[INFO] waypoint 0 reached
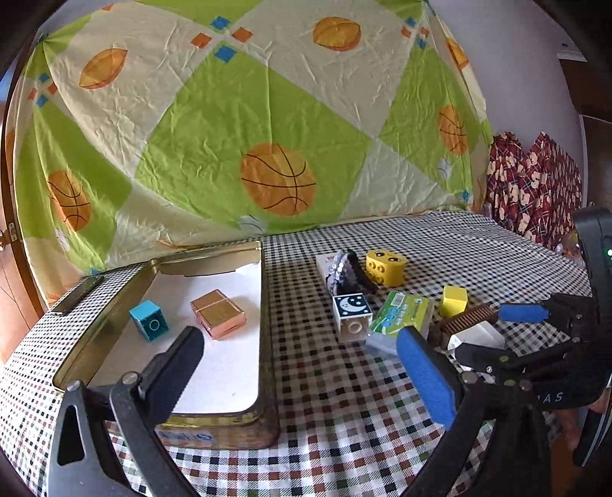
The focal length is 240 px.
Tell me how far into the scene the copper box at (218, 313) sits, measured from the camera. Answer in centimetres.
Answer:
23.2
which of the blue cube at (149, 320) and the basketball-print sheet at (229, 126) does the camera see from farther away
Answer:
basketball-print sheet
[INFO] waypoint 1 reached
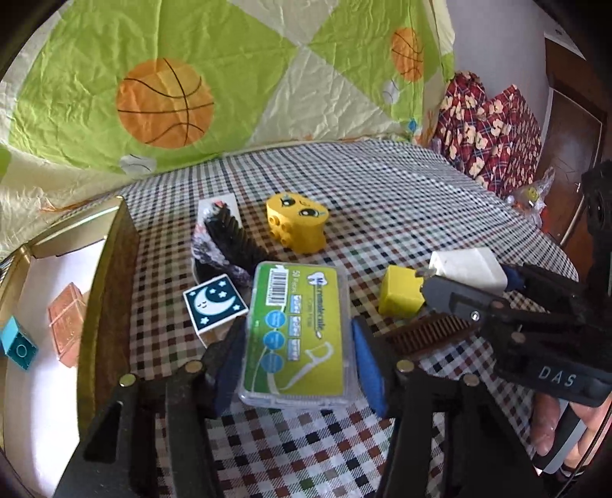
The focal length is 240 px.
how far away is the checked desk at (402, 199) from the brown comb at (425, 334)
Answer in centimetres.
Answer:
21.5
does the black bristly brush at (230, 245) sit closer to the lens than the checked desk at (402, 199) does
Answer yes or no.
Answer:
Yes.
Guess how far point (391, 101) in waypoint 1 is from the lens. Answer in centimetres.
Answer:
43.1
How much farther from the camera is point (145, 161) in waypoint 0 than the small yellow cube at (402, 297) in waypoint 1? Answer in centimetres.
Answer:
22.5
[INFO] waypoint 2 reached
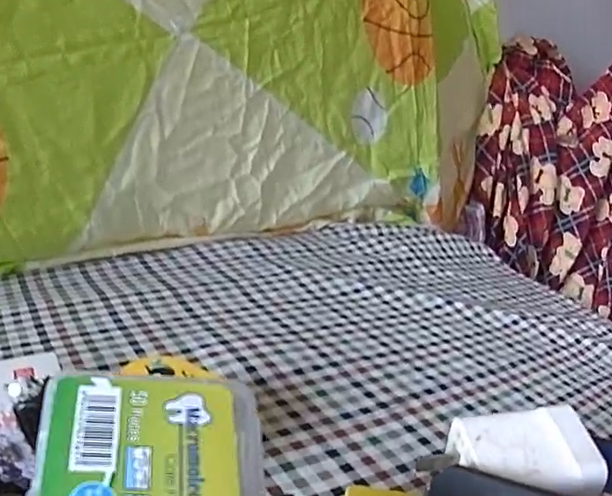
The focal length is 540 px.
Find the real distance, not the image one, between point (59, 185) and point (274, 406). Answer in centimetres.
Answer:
25.7
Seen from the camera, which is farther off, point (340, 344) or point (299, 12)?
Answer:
point (299, 12)
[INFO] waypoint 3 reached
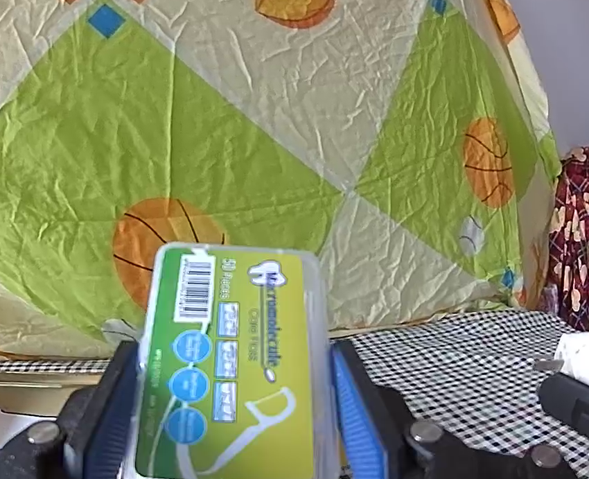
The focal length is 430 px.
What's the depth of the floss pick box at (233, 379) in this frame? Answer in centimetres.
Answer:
10.1
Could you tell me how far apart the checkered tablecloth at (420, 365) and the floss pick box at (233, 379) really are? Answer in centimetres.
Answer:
44.1
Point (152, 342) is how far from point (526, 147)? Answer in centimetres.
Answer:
86.3
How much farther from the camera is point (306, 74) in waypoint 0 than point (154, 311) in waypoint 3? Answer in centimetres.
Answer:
27.2
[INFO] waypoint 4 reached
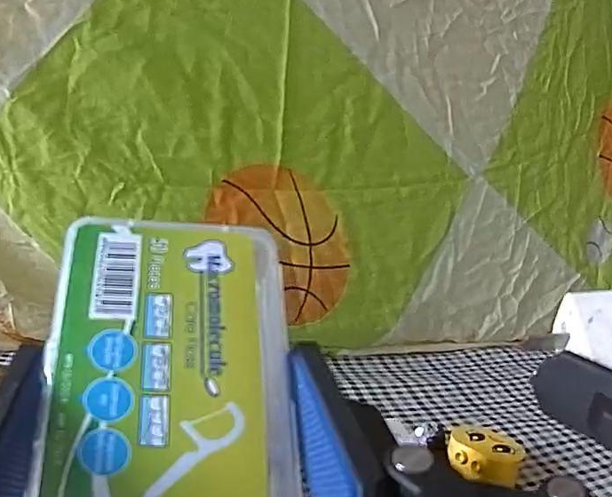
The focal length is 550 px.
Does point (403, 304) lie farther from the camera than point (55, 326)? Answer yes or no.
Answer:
Yes.
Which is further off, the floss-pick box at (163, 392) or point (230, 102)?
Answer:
point (230, 102)
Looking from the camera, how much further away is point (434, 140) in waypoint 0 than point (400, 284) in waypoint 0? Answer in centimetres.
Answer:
21.7
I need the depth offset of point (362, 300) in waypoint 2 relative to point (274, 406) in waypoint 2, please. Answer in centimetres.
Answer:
16.4
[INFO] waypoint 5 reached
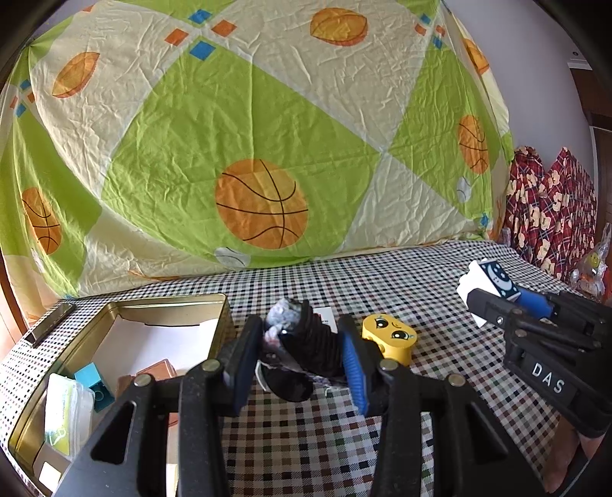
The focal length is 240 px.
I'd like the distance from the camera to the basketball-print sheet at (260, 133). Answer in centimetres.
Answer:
33.3
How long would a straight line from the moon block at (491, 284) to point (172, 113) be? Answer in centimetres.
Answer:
45.4
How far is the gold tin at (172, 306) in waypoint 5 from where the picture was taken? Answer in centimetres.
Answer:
26.7
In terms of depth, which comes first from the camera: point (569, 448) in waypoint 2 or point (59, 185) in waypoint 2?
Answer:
point (569, 448) in waypoint 2
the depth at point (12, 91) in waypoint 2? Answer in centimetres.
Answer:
35.9
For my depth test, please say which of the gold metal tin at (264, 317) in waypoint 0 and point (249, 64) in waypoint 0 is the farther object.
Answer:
point (249, 64) in waypoint 0
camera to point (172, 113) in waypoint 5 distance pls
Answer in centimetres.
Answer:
28.4
